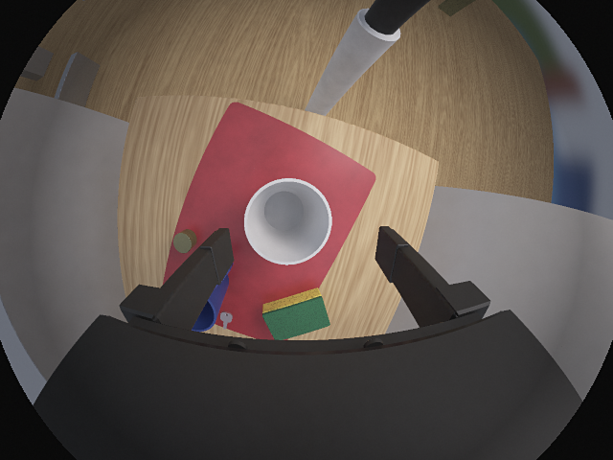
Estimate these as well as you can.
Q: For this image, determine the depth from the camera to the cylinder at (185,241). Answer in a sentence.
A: Relative to the camera, the cylinder at (185,241) sits at a depth of 246 millimeters.
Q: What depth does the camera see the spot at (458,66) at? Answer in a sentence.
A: Looking through the camera, the spot at (458,66) is about 909 millimeters away.
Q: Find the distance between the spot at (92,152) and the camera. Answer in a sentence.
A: Seen from the camera, the spot at (92,152) lies at a depth of 270 millimeters.
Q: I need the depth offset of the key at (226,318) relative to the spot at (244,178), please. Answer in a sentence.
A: The distance from the camera to the key at (226,318) exceeds that to the spot at (244,178) by 41 millimeters.
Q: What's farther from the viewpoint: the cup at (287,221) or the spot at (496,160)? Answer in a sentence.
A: Comparing how far the cup at (287,221) and the spot at (496,160) are from the camera, the farther is the spot at (496,160).
